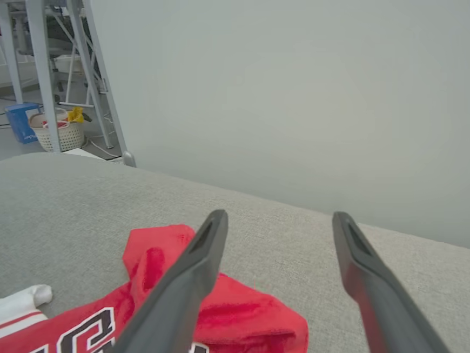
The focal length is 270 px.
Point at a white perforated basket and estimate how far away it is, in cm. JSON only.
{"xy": [70, 130], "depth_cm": 136.2}
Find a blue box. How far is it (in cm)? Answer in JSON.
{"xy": [20, 111], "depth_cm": 144.3}
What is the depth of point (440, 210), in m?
0.507
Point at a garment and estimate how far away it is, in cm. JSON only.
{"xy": [248, 349], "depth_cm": 20.4}
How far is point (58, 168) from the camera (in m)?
0.473
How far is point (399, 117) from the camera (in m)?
0.462
